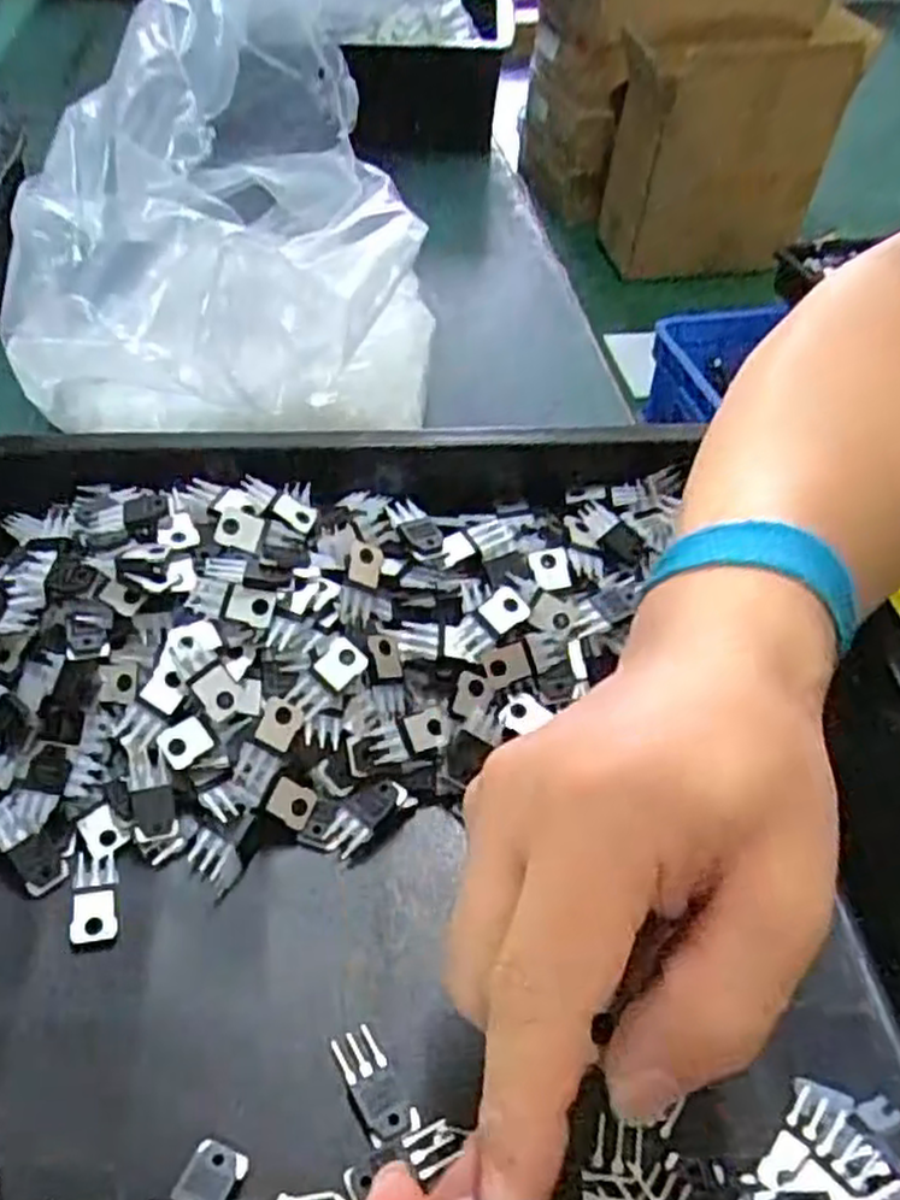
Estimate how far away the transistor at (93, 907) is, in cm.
32.4
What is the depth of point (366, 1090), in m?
0.280
